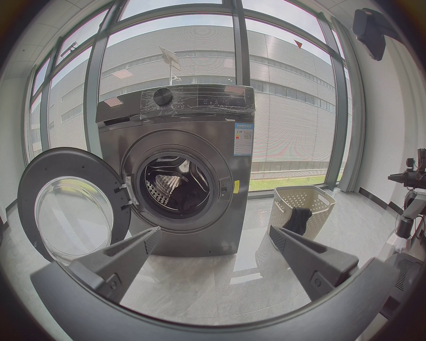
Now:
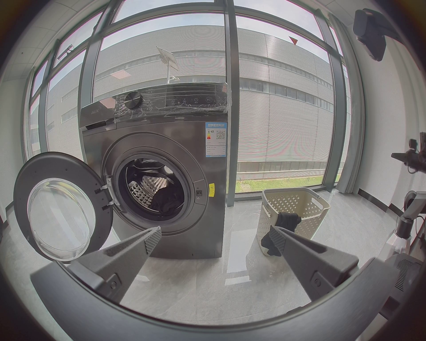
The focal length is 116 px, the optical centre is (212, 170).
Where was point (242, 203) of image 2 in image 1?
[251, 202]
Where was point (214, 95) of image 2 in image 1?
[243, 98]
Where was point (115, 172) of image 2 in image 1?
[136, 170]
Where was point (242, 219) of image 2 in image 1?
[252, 217]
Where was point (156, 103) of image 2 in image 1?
[187, 101]
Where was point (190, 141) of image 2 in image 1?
[220, 140]
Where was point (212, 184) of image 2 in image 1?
[237, 181]
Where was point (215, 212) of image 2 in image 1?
[237, 208]
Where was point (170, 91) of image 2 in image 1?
[202, 91]
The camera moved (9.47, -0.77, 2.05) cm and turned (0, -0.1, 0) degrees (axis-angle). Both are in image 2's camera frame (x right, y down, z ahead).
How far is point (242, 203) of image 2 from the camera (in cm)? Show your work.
Same point in image 1: (251, 202)
Lens distortion: small
Without the rotation = (251, 202) rotated by (0, 0.1, 0) degrees = (251, 202)
Parallax in x = 251 − 242 = 9 px, too small to triangulate
Estimated depth ≈ 112.2 cm
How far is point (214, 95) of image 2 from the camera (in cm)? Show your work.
Same point in image 1: (243, 98)
Lens distortion: too large to triangulate
Estimated depth ≈ 30.7 cm
